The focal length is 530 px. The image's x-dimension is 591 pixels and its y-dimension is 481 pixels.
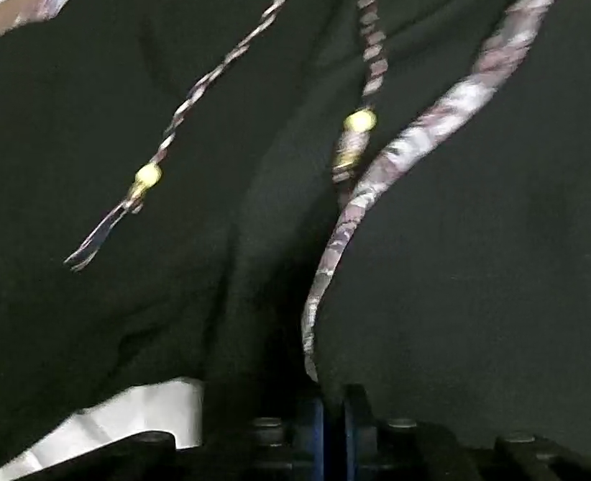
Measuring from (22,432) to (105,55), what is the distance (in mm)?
244

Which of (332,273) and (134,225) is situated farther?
(134,225)

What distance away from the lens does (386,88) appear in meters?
0.284

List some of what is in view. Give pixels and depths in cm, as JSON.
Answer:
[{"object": "black garment", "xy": [487, 253], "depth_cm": 21.1}]

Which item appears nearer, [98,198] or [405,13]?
[98,198]

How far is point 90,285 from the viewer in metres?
0.248

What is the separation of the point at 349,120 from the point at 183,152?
9.2cm

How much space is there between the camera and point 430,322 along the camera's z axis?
0.654 feet

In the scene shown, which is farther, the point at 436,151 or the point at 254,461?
the point at 436,151

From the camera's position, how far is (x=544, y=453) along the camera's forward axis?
0.077m

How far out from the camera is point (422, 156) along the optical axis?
257 mm

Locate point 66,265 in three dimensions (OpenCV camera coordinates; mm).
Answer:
(-117, 11, 254)

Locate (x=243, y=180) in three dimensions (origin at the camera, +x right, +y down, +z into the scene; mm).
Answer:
(-27, -31, 270)

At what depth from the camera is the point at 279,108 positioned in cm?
29.3

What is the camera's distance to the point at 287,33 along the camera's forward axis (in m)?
0.328

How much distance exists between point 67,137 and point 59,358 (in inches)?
5.38

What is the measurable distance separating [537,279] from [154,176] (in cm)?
19.8

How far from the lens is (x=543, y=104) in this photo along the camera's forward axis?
0.885 feet
